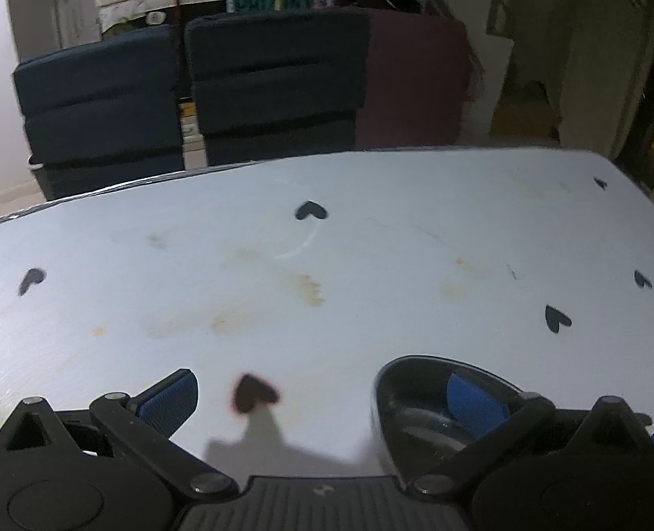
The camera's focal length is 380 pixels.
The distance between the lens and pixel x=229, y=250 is 11.4 in.
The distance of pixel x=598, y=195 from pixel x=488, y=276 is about 10.9 in.
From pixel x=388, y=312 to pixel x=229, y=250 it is 5.1 in.
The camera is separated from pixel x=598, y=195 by 16.0 in.
